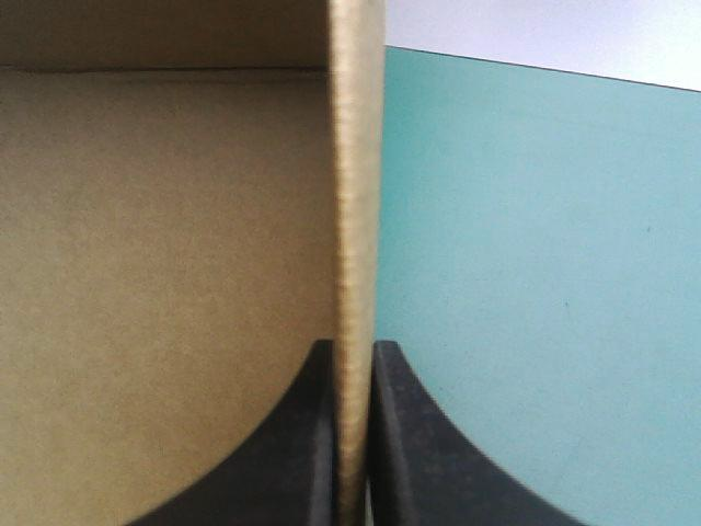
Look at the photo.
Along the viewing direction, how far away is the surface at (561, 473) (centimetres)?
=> 35.1 centimetres
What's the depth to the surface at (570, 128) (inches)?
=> 18.1 inches
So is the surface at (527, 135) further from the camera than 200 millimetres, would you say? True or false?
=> true
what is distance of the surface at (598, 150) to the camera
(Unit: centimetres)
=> 44.6 centimetres
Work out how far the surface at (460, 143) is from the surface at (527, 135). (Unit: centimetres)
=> 5.6 centimetres
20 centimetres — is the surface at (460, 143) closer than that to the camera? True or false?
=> false
